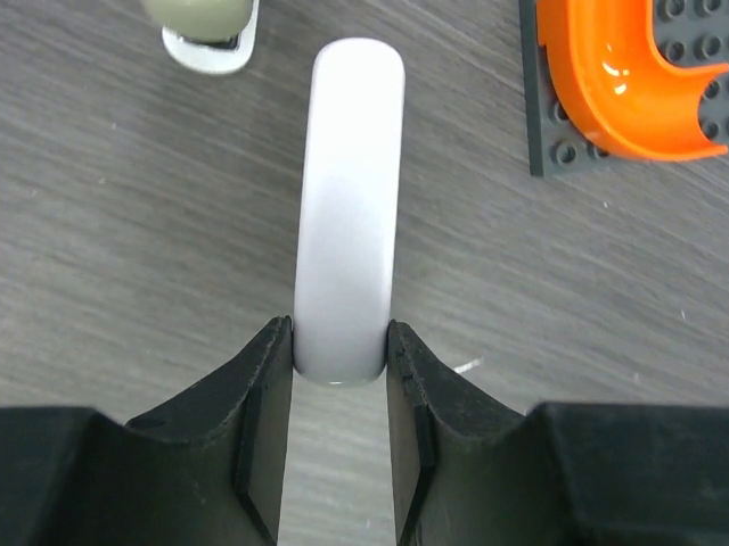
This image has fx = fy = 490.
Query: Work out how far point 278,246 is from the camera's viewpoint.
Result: 186 millimeters
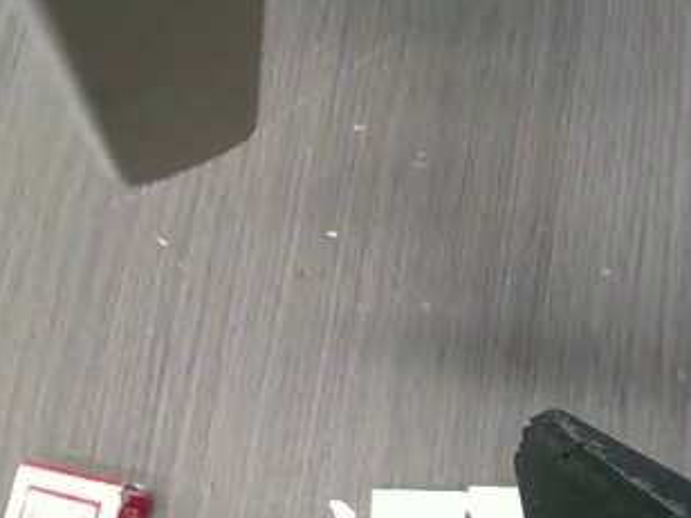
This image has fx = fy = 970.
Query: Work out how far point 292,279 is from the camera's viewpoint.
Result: 291 millimeters
